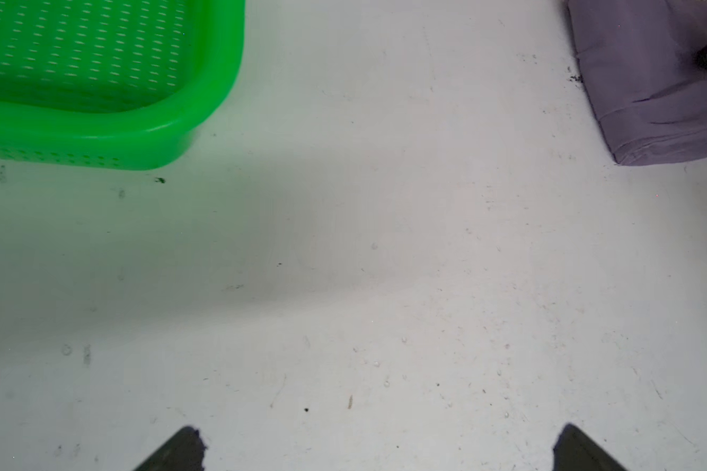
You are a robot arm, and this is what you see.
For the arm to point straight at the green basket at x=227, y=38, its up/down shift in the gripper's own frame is 9.1 cm up.
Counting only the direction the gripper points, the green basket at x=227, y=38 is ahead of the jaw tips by 14.4 cm.
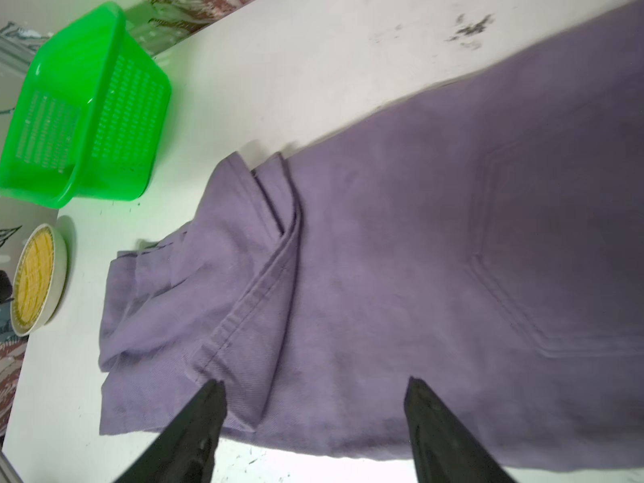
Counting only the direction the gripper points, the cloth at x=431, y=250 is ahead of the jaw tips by 11.1 cm.
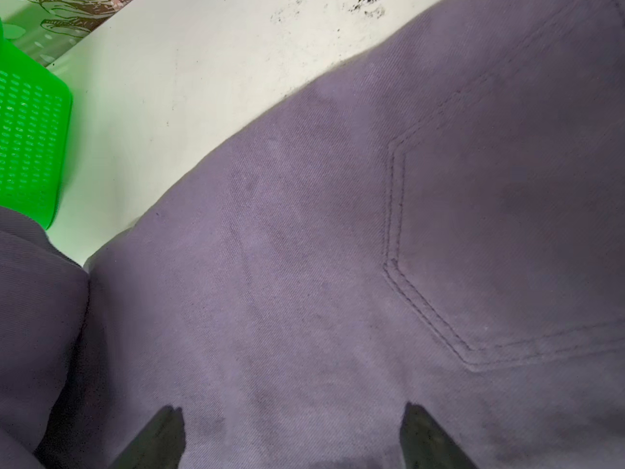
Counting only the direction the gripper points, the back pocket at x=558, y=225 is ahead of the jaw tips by 7.0 cm.
